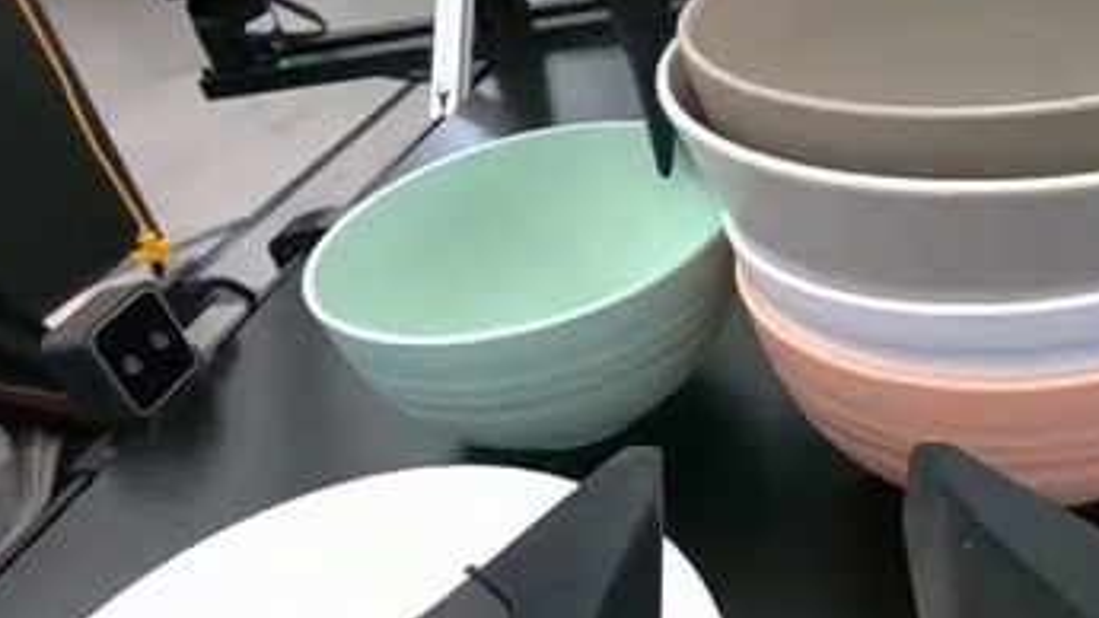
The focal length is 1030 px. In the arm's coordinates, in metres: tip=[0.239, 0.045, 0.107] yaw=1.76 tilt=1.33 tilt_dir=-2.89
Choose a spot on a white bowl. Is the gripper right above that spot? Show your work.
White bowl: at (1084, 332)
Spot straight below the gripper: below the picture
Error right in the picture ≈ 0.055 m
Error up in the picture ≈ 0.074 m
Picture right, in the arm's axes = (cos(yaw), sin(yaw)) = (cos(1.76), sin(1.76)) = (-0.188, 0.982)
Picture up, in the arm's axes = (-sin(yaw), cos(yaw)) = (-0.982, -0.188)
Move = error right · picture right + error up · picture up = 0.055 · (-0.188, 0.982) + 0.074 · (-0.982, -0.188) = (-0.083, 0.040) m
Target = tip + move = (0.239, 0.045) + (-0.083, 0.040) = (0.156, 0.085) m
Distance to move = √((-0.083)² + 0.040²) = 0.092 m
Lined up (within 0.02 m)? 0.092 ≥ 0.02, so no
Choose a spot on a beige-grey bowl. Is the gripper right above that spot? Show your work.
Beige-grey bowl: at (928, 240)
Spot straight below the gripper: below the picture
Error right in the picture ≈ 0.030 m
Error up in the picture ≈ 0.080 m
Picture right, in the arm's axes = (cos(yaw), sin(yaw)) = (cos(1.76), sin(1.76)) = (-0.188, 0.982)
Picture up, in the arm's axes = (-sin(yaw), cos(yaw)) = (-0.982, -0.188)
Move = error right · picture right + error up · picture up = 0.030 · (-0.188, 0.982) + 0.080 · (-0.982, -0.188) = (-0.084, 0.014) m
Target = tip + move = (0.239, 0.045) + (-0.084, 0.014) = (0.155, 0.059) m
Distance to move = √((-0.084)² + 0.014²) = 0.085 m
Lined up (within 0.02 m)? 0.085 ≥ 0.02, so no
